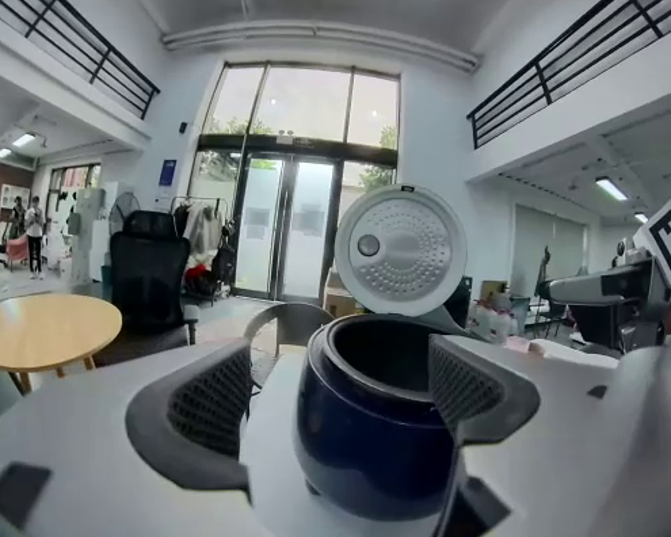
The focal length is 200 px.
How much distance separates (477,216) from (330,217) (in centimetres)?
291.0

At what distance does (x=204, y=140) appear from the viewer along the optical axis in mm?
3379

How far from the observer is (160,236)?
1.213 meters

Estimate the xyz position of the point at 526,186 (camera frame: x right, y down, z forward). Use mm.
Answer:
(4332, -1708, 3371)

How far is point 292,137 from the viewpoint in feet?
11.279

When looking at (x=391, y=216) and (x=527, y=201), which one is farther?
(x=527, y=201)

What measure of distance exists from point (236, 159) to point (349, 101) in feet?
8.567

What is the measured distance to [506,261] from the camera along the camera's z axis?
140.81 inches

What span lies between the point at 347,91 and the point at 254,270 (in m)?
4.176

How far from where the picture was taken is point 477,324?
9.933ft

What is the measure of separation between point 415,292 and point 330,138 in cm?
399.6

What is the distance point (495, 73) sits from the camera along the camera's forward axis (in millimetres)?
2193

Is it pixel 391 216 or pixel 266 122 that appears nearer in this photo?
pixel 391 216

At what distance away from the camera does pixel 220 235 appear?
338.5 cm

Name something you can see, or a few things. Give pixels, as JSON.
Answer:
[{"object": "cooker", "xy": [372, 426]}]

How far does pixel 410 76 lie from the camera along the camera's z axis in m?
3.088

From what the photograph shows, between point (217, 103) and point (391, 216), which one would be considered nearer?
point (391, 216)

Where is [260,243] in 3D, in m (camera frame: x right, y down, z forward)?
(-1.401, -0.449, 3.754)
